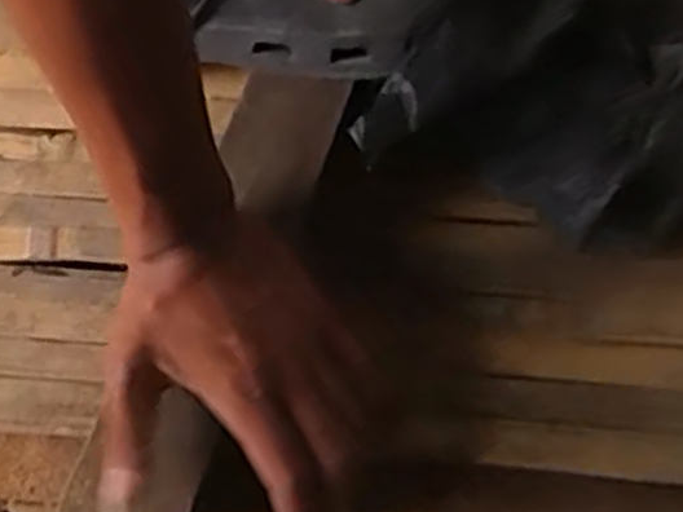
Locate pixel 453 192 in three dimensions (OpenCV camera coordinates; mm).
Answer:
(56, -36, 535)

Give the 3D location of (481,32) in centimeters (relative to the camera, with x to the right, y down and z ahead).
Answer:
(6.6, -11.1, 48.6)

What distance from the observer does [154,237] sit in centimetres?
40.9

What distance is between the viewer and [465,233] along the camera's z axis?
53.6 centimetres

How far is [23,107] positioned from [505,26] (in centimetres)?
27.4

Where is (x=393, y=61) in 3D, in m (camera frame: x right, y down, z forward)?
(0.025, -0.101, 0.503)

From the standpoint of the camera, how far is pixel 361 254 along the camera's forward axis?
0.54 metres

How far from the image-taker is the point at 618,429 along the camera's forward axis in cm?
52.6

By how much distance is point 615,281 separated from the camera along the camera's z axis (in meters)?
0.53

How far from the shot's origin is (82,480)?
43.2 centimetres

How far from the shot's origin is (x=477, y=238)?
0.54 m

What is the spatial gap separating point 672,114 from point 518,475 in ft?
0.62

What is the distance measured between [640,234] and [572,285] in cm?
4.1

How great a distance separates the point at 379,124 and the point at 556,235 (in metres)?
0.11

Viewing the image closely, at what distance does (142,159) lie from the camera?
0.38 metres
